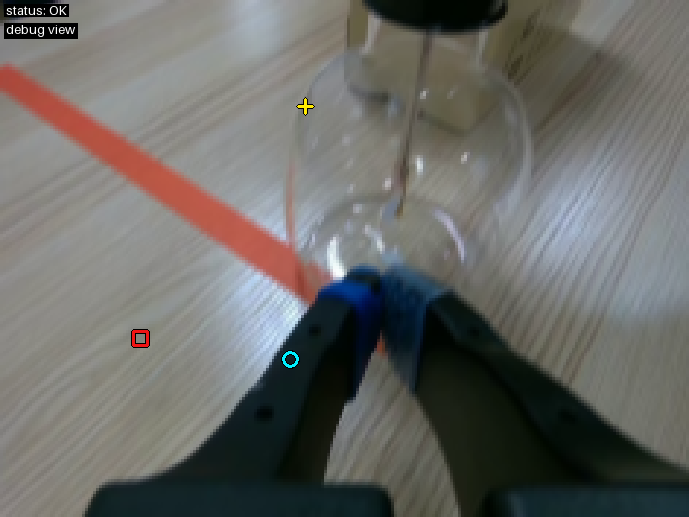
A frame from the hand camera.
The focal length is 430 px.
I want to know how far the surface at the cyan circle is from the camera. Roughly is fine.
9 centimeters
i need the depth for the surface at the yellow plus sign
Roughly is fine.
27 centimeters
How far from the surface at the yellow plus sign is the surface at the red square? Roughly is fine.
17 centimeters
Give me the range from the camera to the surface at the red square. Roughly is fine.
18 centimeters
